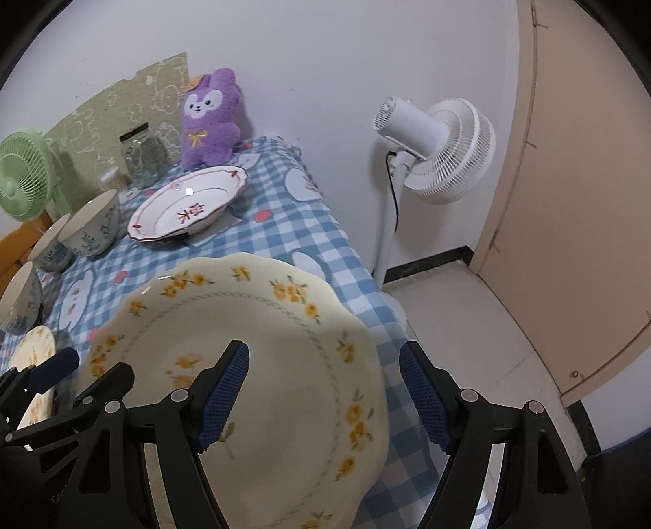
The estimated distance from the surface at <417, 226> to the surface at <345, 200> is 0.377 m.
The camera sees the surface at <476, 288> at a depth of 1.073 m.
From the viewpoint of this photo, the surface at <345, 200> is 0.742 m away.
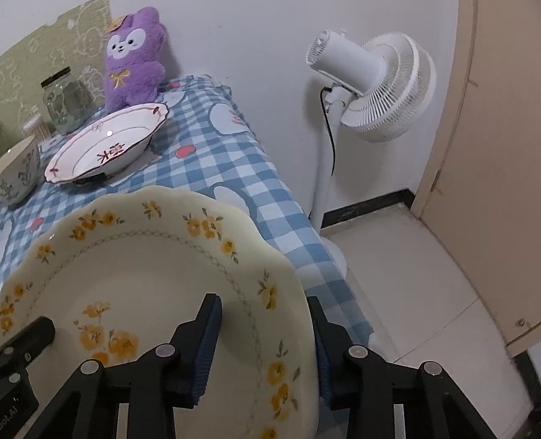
The estimated distance from the surface at <129, 246> to the surface at <447, 272> is 1.184 m.
The camera sees the surface at <467, 144> at a depth of 0.729 m.
From the viewpoint of this photo, the surface at <206, 147> is 0.255 m away.
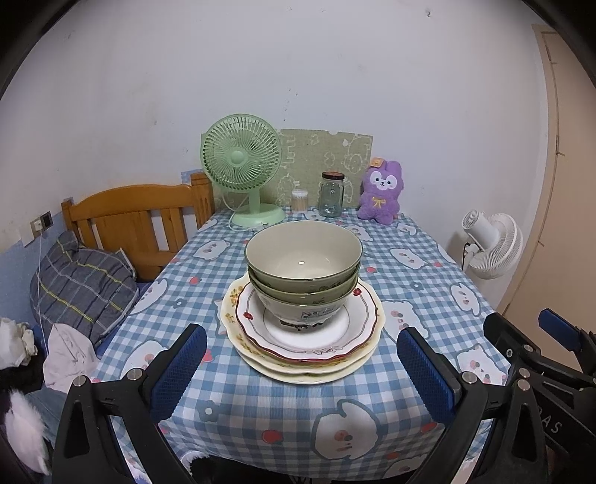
The estimated distance from the surface at <129, 392> to the surface at <196, 207> is 0.810 m.
The camera sees the surface at <176, 140> at a depth of 0.660 m.
From the viewpoint of this photo, the surface at <129, 392> is 0.053 m away.
